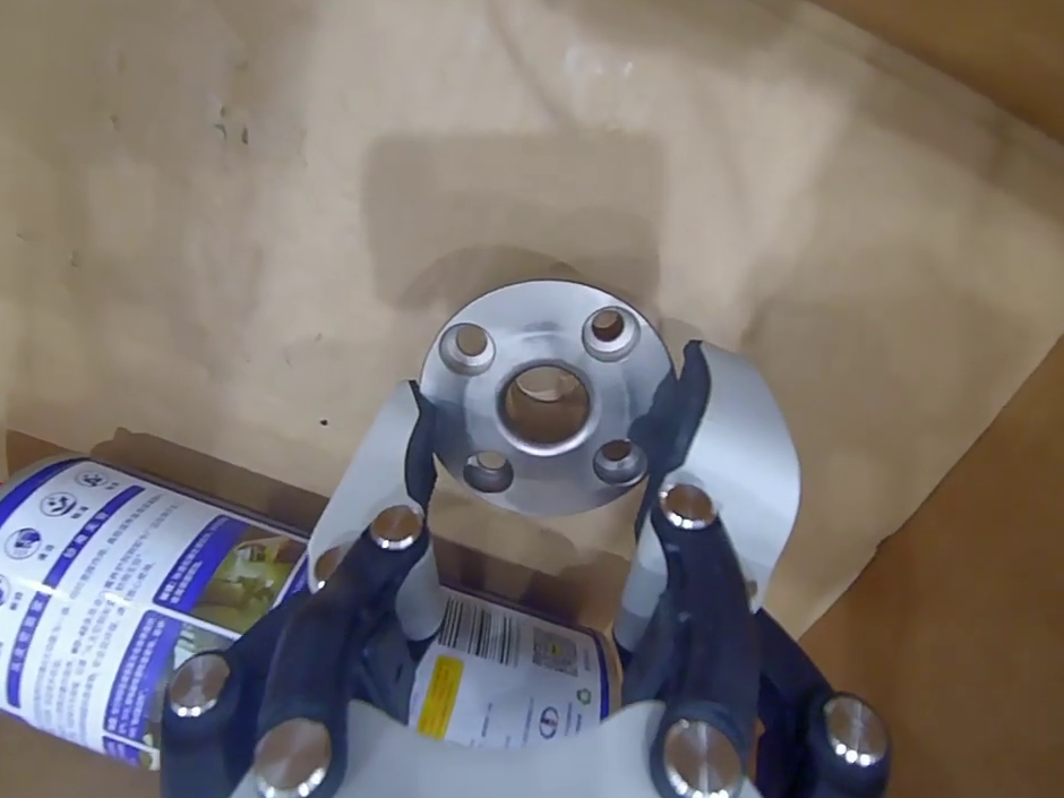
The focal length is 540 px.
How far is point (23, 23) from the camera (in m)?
0.116
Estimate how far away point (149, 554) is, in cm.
12.0
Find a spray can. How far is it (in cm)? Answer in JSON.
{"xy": [65, 585], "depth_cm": 11.2}
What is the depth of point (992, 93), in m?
0.102
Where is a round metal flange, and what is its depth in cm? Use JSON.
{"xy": [512, 345], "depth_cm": 11.1}
